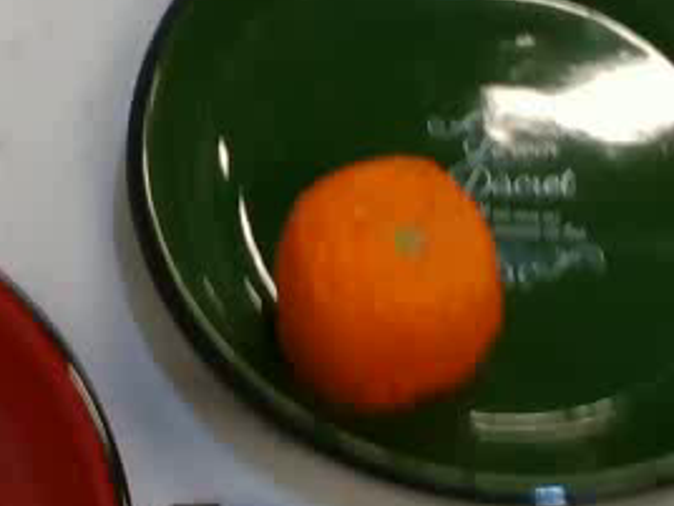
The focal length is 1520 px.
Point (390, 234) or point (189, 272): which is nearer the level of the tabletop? Point (189, 272)
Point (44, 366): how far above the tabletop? Roughly 3.3 cm
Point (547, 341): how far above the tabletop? Roughly 0.0 cm
